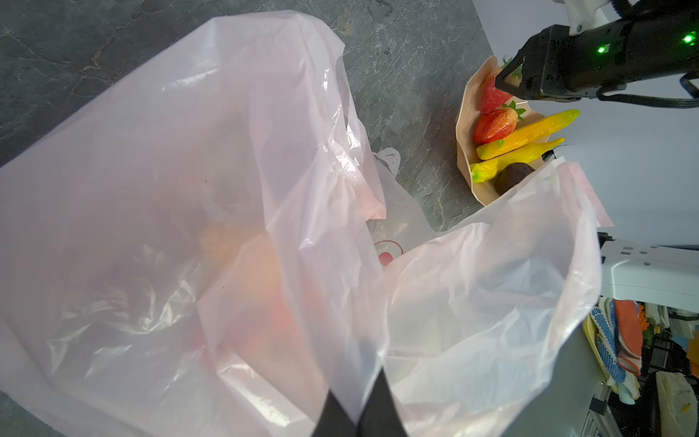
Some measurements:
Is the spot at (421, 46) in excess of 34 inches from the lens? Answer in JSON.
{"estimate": false}
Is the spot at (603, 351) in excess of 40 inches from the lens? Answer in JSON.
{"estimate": false}
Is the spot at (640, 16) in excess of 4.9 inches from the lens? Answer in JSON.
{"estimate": true}
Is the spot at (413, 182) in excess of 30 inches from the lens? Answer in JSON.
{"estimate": false}
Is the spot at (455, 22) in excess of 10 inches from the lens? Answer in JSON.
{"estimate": true}
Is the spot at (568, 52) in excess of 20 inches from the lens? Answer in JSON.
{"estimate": false}
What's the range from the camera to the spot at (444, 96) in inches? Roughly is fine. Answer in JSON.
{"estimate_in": 16}
